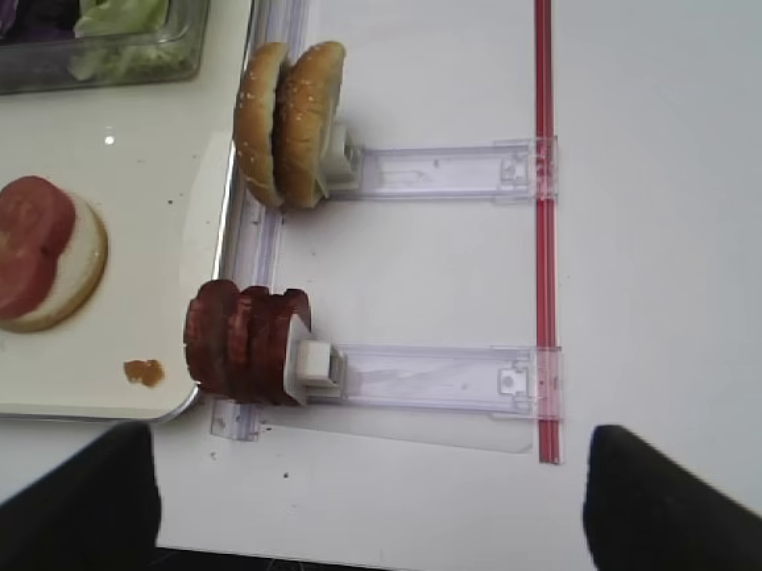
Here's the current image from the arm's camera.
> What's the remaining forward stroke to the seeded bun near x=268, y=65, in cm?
about 24.0 cm
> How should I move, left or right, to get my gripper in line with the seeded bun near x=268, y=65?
left
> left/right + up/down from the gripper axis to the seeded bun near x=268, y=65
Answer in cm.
5.0 cm left and 6.3 cm up
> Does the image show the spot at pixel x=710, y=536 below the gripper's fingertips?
yes
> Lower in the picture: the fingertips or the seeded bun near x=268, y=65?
the fingertips
